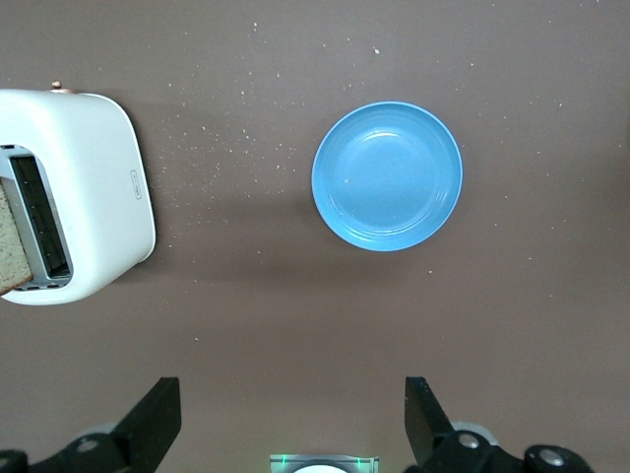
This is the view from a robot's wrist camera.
Operator: Which direction, right or left, would you tug the toaster to get it farther from the middle of the image?
(1) left
(2) right
Robot: 1
Operator: Suppose the picture is rotated 270 degrees counterclockwise. Is the toaster then in the top or bottom half?
(1) bottom
(2) top
Robot: 2
